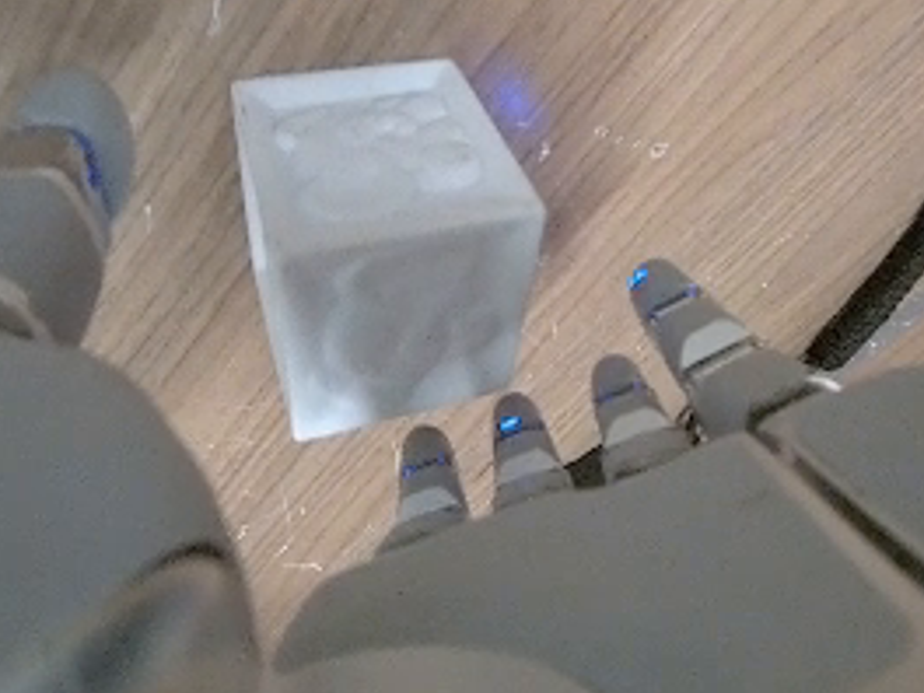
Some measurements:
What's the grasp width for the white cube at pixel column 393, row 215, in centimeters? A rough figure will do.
I'd say 5 cm.
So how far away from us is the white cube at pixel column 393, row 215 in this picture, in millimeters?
Roughly 140 mm.
